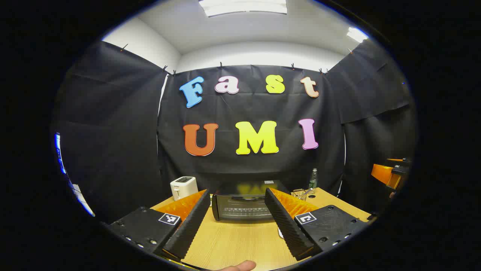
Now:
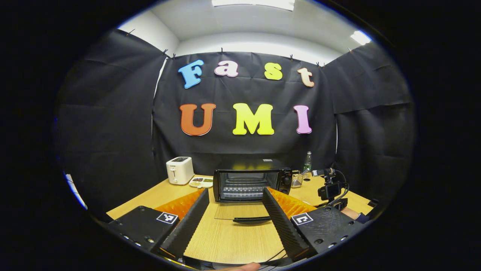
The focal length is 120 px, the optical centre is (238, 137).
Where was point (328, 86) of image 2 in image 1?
[334, 94]
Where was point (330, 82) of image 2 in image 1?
[335, 90]
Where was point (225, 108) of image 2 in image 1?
[227, 127]
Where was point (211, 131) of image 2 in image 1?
[215, 152]
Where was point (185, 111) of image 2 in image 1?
[188, 132]
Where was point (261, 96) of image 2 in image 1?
[264, 112]
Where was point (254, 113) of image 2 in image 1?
[257, 131]
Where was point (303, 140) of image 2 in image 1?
[309, 155]
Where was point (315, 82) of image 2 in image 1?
[320, 91]
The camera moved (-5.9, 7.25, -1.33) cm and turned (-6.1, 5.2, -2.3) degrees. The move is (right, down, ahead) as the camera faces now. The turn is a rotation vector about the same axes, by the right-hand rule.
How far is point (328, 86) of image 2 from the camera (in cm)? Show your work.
Match in image 1: (334, 94)
Lens distortion: too large to triangulate
Depth ~ 92.2 cm
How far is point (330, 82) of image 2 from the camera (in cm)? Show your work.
Match in image 1: (335, 90)
Lens distortion: too large to triangulate
Depth ~ 89.3 cm
